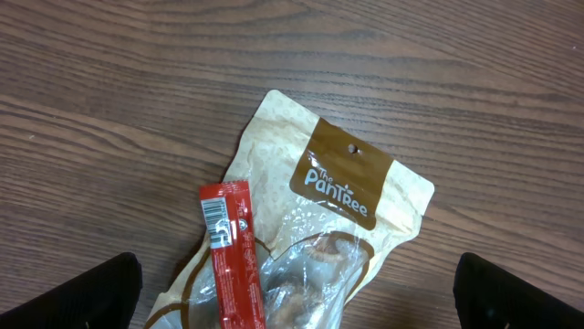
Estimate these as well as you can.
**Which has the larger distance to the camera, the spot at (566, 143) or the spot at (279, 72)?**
spot at (566, 143)

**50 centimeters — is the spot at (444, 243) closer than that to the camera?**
yes

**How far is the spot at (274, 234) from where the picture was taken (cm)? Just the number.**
20.4

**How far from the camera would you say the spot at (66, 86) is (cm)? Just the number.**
20.4

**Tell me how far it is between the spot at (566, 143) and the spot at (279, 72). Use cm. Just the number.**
26.1

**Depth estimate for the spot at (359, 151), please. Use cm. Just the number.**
22.9

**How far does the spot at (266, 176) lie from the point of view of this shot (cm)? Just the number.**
20.3

